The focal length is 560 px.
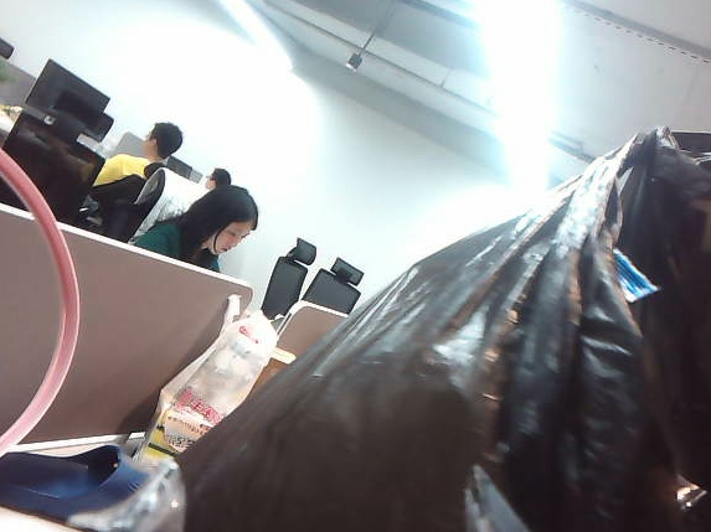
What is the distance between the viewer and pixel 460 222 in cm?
507.0

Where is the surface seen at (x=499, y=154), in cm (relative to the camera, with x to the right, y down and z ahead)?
(132.3, -102.7, 513.6)

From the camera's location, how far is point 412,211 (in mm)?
5182

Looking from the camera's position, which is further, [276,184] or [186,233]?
[276,184]

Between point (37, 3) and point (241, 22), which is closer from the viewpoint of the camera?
point (37, 3)

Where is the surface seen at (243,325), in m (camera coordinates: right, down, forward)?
(-0.204, 0.109, 1.038)

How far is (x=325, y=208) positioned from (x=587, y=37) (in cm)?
298.5

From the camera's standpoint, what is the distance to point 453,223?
5.079 metres

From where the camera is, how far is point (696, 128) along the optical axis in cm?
293.9

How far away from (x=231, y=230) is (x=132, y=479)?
52.95 inches

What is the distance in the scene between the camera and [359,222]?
17.229 feet

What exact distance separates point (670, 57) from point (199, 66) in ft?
13.506

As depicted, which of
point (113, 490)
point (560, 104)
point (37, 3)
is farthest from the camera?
point (37, 3)

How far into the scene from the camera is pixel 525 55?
10.832ft

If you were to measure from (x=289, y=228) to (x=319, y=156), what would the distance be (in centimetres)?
76.2

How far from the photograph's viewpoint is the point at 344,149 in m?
5.439

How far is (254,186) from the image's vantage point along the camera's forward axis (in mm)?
5524

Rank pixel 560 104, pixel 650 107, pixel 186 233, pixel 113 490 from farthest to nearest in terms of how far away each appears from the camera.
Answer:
pixel 560 104 > pixel 650 107 > pixel 186 233 > pixel 113 490

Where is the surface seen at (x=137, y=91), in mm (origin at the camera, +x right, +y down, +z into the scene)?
(-1926, -1547, 5080)

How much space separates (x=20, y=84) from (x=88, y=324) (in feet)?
13.269

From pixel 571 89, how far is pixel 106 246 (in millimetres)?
3242

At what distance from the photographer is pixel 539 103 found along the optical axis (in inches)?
147.21

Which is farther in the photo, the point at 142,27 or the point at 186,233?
the point at 142,27
